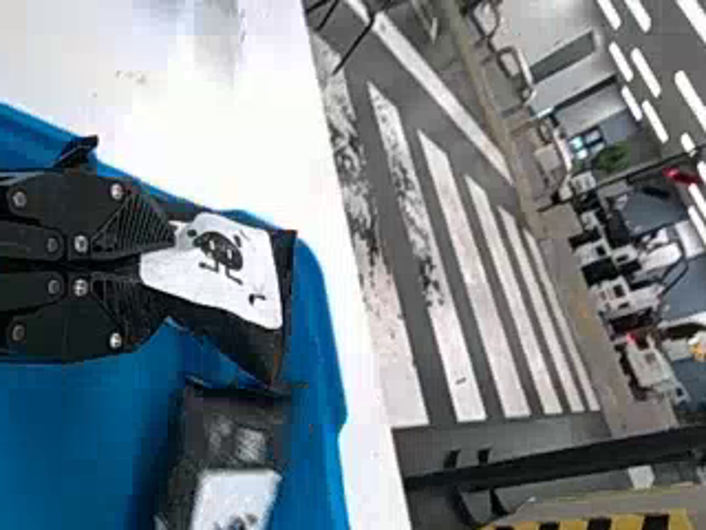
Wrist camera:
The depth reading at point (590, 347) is 6.05 metres.
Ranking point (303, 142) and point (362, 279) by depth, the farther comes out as point (362, 279).
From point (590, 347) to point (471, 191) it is 2.88 metres.
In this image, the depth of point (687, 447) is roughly 1.16 metres.
